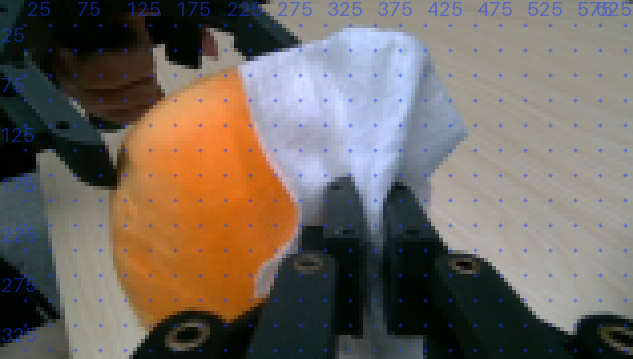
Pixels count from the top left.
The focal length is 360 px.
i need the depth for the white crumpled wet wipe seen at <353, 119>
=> 4.0in
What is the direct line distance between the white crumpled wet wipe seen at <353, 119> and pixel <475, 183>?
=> 6.9in
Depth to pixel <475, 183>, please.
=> 9.6in
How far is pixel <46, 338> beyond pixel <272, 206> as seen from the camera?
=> 8.0in
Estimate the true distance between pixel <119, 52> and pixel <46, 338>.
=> 10.5in
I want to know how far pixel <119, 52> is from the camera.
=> 7.0in
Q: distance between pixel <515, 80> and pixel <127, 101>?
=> 12.2in
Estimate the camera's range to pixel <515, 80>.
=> 12.5in
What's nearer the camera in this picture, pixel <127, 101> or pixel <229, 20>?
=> pixel <229, 20>
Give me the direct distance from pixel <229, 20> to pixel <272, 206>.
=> 4.0in
